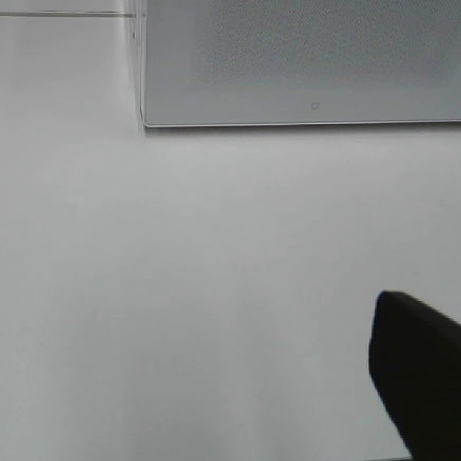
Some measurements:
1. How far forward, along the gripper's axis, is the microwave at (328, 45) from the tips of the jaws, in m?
0.380 m
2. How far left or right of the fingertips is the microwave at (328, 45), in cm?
right 14.9 cm
